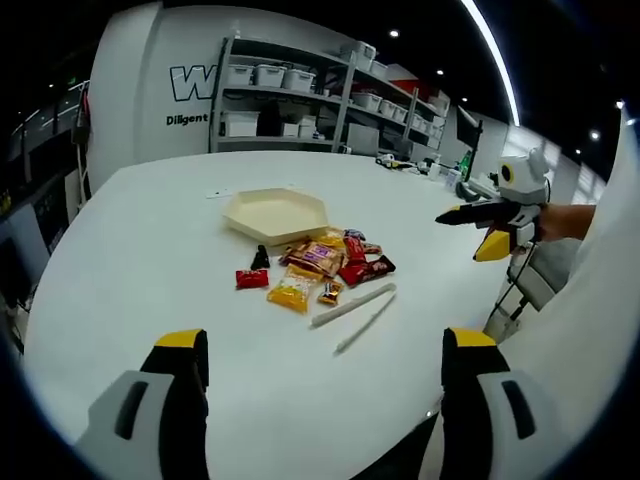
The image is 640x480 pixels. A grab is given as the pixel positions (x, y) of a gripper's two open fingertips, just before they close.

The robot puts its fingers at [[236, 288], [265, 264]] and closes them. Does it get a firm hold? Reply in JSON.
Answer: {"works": false, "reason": "finger_hits_object"}

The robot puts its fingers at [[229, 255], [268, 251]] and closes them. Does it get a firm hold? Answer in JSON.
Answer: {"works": false, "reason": "off_balance"}

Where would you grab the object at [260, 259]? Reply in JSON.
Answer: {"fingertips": [[226, 275], [276, 272]]}

